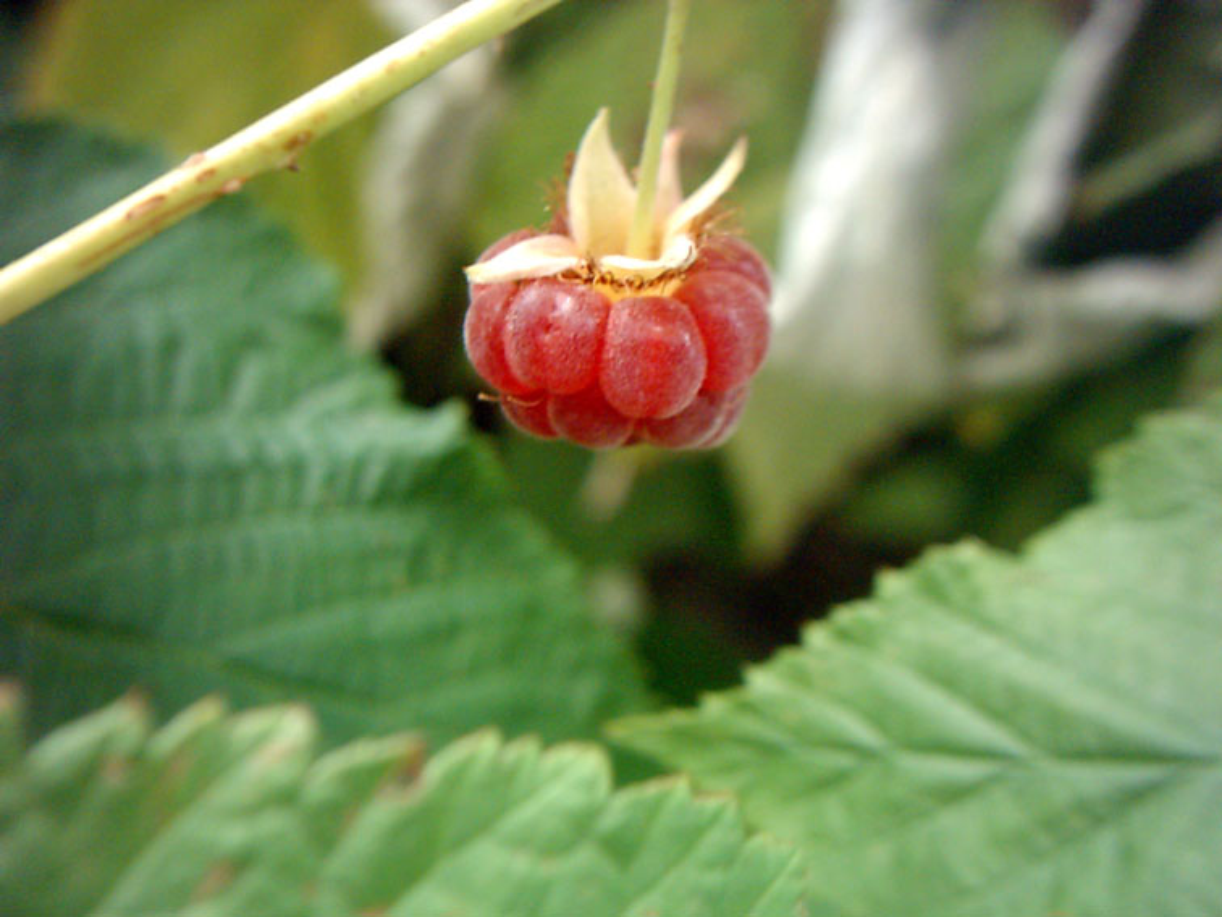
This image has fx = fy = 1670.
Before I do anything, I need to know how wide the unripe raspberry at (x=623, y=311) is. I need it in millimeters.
Approximately 14 mm.
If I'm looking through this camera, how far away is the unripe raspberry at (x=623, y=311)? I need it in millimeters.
Approximately 74 mm.
